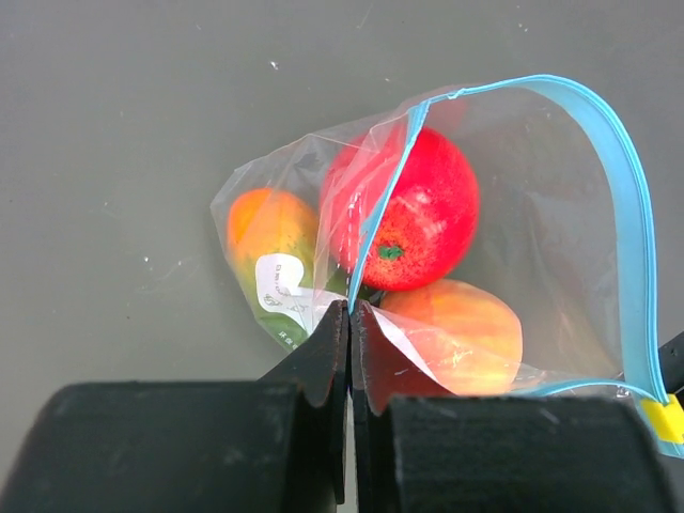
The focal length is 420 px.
Q1. Where along the depth axis is the spot at pixel (x=336, y=68), counting from the camera?
1: 49.0 cm
2: 16.9 cm
3: 28.8 cm
A1. 3

Q2. Does the spot at pixel (x=421, y=80) sit beyond the 20 cm mark from the camera?
1: No
2: Yes
A2. 2

Q3. does the spot at pixel (x=170, y=360) sit closer to the lens than the spot at pixel (x=428, y=32) does
1: No
2: Yes
A3. 2

Q4. What is the distance between the camera and the spot at pixel (x=228, y=146)?
1: 27.6 cm
2: 50.7 cm
A4. 1

Q5. How far does the camera sit from the spot at pixel (x=515, y=271)?
1: 56.9 cm
2: 112.0 cm
3: 28.9 cm
4: 220.7 cm
A5. 3

Q6. Estimate the distance between the camera and the spot at pixel (x=2, y=146).
1: 26.6 cm
2: 6.3 cm
3: 13.0 cm
A6. 1

